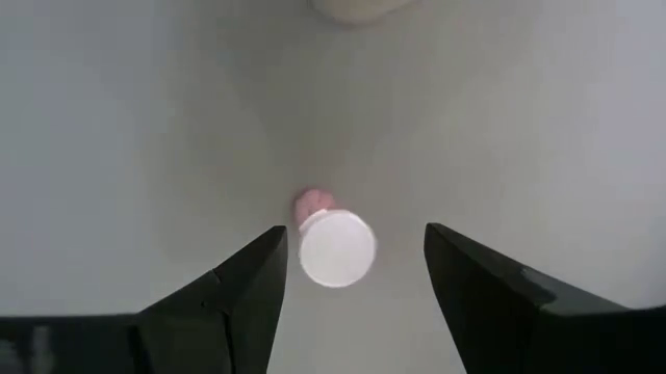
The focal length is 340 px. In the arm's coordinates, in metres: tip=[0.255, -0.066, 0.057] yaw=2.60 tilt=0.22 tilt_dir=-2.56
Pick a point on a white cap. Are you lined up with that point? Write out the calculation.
White cap: pixel (337, 247)
Spot straight below the gripper: (359, 233)
Offset right in the image ~ -0.007 m
Offset up in the image ~ -0.005 m
Image right, in the arm's axes = (cos(yaw), sin(yaw)) = (cos(2.60), sin(2.60)) = (-0.857, 0.516)
Image up, in the arm's axes = (-sin(yaw), cos(yaw)) = (-0.516, -0.857)
Move = offset right * image right + offset up * image up = -0.007 * (-0.857, 0.516) + (-0.005) * (-0.516, -0.857) = (0.009, 0.001) m
New position = tip + move = (0.255, -0.066) + (0.009, 0.001) = (0.264, -0.065) m
Length of the move = sqrt(0.009**2 + 0.001**2) = 0.009 m
Lined up (within 0.02 m)? 0.009 < 0.02, so yes
